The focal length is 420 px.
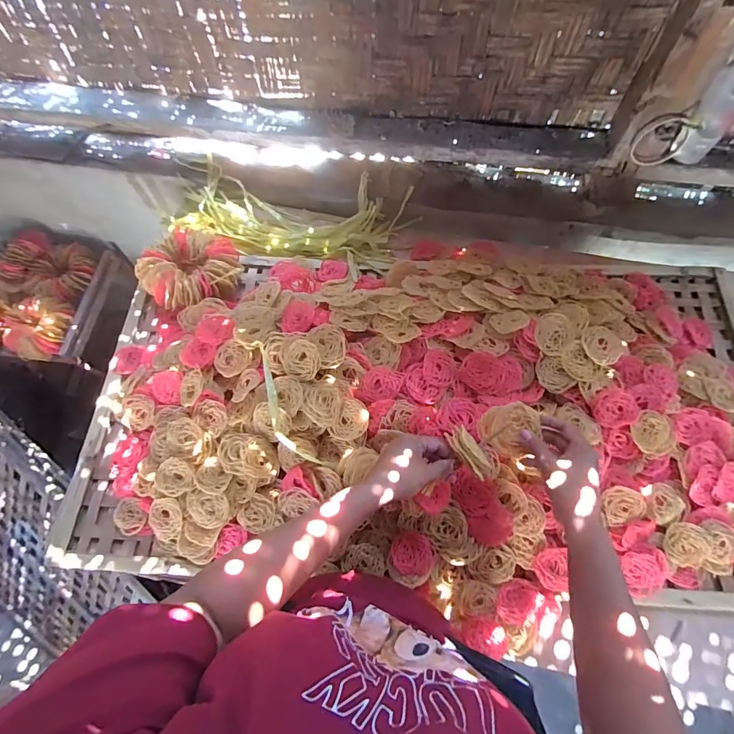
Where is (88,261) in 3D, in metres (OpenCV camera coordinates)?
(-0.861, -0.327, 1.284)

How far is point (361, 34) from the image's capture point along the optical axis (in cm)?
75.1

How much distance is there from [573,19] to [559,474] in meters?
0.743

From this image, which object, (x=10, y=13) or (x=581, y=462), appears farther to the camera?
(x=10, y=13)

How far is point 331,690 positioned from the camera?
10.68 inches

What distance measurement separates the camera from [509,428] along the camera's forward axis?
21.51 inches

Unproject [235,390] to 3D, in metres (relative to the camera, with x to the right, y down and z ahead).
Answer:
(-0.218, 0.039, 0.691)

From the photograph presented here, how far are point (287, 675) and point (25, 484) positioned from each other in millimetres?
1248

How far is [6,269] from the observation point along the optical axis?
45.84 inches

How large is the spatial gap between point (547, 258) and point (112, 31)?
0.997 metres

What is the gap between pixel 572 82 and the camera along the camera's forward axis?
0.783 m

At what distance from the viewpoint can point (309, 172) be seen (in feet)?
3.153

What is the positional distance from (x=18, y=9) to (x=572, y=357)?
122.1 cm

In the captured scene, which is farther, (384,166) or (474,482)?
(384,166)

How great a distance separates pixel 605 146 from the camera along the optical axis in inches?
32.81

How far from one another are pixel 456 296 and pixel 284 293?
308mm

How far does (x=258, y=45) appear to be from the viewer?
2.558 feet

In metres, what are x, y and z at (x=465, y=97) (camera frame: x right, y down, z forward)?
(0.198, -0.541, 0.836)

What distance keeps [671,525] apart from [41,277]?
5.435 feet

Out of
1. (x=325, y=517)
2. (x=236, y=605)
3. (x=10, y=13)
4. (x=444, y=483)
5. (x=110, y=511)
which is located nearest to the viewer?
(x=236, y=605)

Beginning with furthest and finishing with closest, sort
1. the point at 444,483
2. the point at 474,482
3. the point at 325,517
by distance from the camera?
the point at 474,482 → the point at 444,483 → the point at 325,517

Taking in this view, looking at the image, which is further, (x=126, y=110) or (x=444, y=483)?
(x=126, y=110)

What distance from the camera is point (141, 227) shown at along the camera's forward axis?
3.954ft
